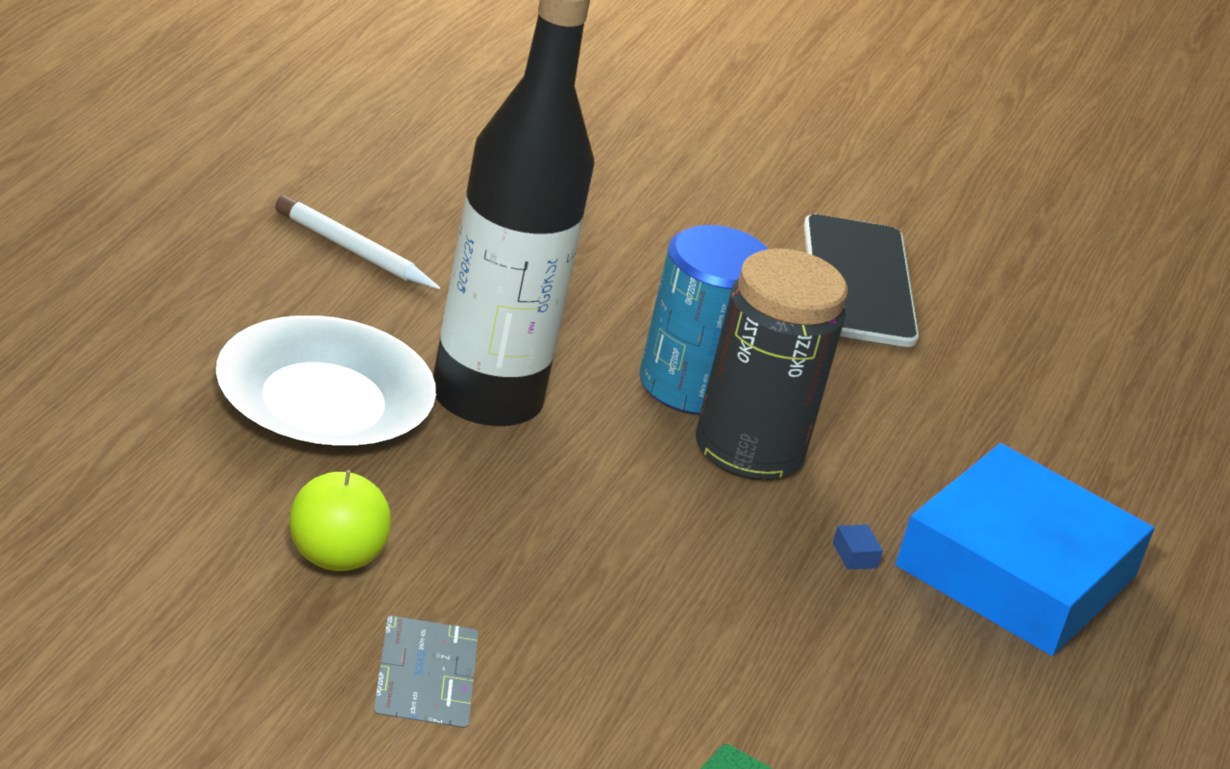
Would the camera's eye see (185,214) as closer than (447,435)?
No

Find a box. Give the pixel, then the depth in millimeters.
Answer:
[1024, 548], 1675 millimeters

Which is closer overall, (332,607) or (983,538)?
(332,607)

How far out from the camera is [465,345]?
1.720 meters

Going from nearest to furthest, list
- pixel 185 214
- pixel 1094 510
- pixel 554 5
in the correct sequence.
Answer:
1. pixel 554 5
2. pixel 1094 510
3. pixel 185 214

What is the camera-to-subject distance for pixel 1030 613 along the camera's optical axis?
5.431 feet

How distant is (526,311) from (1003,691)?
0.382 m

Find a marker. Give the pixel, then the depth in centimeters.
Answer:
[352, 240], 187.9 centimeters

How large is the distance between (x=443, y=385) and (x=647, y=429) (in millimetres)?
140

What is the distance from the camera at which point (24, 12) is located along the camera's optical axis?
2081 millimetres

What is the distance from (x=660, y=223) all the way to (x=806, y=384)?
0.327m

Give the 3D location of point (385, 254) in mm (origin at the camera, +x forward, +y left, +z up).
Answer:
(1869, 161, 91)

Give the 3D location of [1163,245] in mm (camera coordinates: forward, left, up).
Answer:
(2116, -435, 110)

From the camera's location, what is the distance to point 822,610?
1653 millimetres

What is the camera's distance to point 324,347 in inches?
69.59

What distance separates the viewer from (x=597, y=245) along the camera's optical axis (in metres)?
1.956

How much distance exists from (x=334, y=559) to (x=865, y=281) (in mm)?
560

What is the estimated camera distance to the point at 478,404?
173.8cm

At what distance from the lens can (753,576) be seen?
5.475ft
